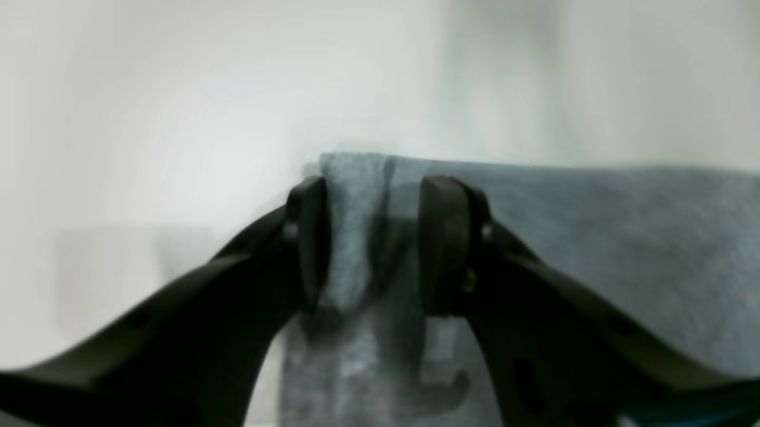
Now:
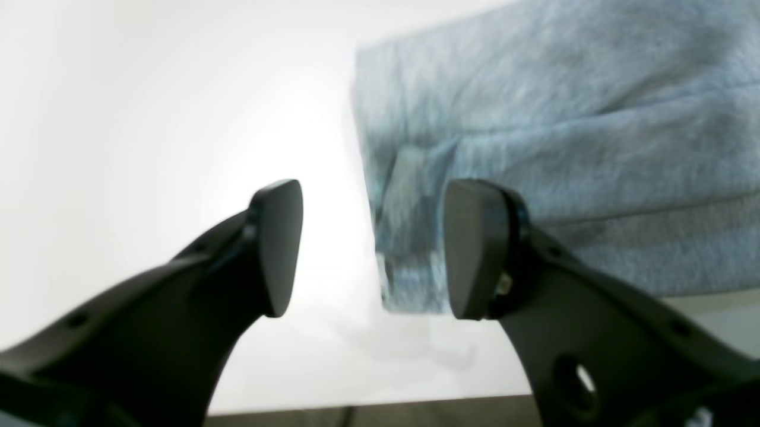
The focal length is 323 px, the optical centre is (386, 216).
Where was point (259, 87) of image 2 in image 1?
out of view
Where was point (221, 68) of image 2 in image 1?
out of view
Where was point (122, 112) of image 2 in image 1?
out of view
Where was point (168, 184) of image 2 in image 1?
out of view
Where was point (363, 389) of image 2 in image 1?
out of view
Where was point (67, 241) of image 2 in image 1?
out of view
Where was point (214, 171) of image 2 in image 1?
out of view
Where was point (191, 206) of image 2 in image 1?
out of view
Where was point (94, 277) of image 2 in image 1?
out of view
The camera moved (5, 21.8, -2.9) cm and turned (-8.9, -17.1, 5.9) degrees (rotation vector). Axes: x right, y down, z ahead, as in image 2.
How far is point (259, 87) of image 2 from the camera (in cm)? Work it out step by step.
Match in image 1: out of view, so can't triangulate
Depth by eye ≈ 20.6 cm
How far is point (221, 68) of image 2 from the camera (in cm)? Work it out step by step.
Match in image 1: out of view, so can't triangulate
Depth by eye ≈ 20.8 cm
